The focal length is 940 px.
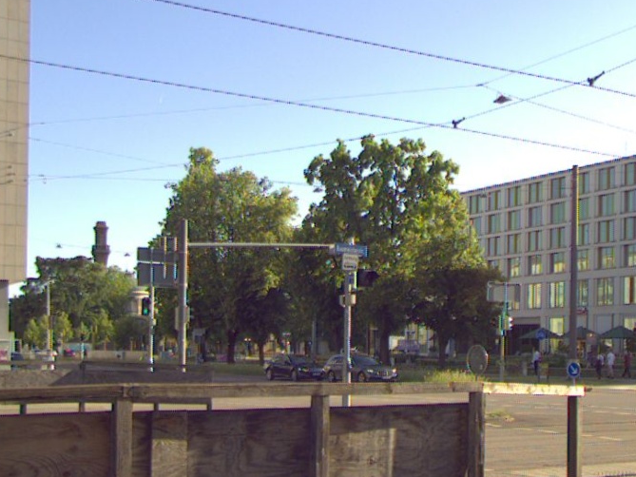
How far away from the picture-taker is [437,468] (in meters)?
7.00

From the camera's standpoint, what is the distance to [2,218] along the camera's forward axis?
128 ft

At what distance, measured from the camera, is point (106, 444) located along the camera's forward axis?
5614 mm

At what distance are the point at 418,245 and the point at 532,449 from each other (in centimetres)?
4658

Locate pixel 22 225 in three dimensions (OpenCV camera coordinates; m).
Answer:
(-12.40, -0.47, 39.37)

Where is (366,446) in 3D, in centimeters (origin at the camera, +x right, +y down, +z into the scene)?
(35, 144, 666)

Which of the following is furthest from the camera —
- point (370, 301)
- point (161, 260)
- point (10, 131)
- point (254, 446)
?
point (370, 301)

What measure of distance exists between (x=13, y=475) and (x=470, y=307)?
54902 millimetres

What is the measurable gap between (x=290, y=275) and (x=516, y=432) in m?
56.3

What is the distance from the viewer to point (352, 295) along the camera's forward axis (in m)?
71.1

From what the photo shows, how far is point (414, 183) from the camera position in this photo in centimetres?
6802

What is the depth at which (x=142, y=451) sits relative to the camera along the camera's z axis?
578 centimetres

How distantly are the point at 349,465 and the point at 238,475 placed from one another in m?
0.89

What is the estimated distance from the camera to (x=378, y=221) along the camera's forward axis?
67.2 m

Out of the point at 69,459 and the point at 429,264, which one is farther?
the point at 429,264

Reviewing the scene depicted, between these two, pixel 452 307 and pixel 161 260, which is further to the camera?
pixel 452 307

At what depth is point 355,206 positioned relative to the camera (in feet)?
224

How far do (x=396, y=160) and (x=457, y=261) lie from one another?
1140cm

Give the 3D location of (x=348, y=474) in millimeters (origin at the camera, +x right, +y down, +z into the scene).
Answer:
(216, 1638, 6624)

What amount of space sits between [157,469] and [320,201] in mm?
66869

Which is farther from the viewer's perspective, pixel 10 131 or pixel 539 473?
pixel 10 131

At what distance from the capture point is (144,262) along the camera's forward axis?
34839mm

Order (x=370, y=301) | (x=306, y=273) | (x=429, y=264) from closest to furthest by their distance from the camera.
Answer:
(x=429, y=264), (x=370, y=301), (x=306, y=273)
